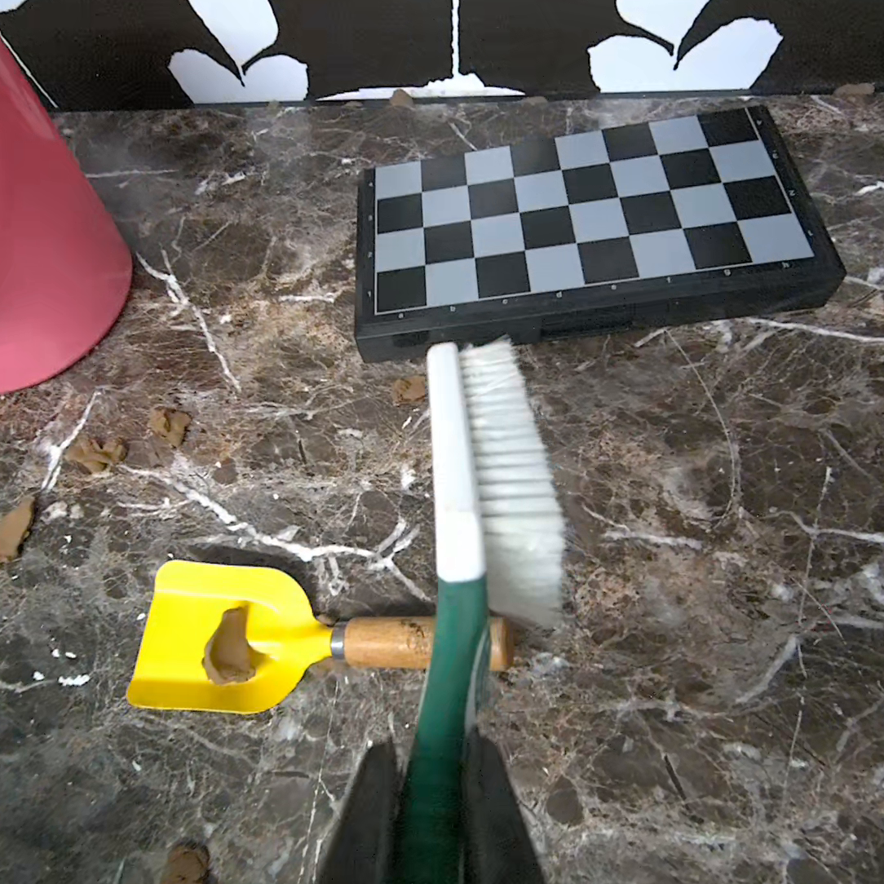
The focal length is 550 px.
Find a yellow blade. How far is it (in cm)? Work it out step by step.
Location: (200, 590)
Edges: (144, 632), (330, 648)
Size in the image = sqrt((330 - 144)**2 + (648 - 632)**2) = 187 px
Physical size ~ 10.0 cm
Depth = focal length * physical size / size in the image = 550 * 10.0 / 187 = 29.4 cm
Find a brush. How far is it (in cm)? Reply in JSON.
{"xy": [499, 512], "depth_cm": 11.9}
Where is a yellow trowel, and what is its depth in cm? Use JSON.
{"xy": [232, 631], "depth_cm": 28.4}
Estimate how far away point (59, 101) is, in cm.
57.4
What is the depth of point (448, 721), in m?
0.09
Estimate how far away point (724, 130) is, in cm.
36.7
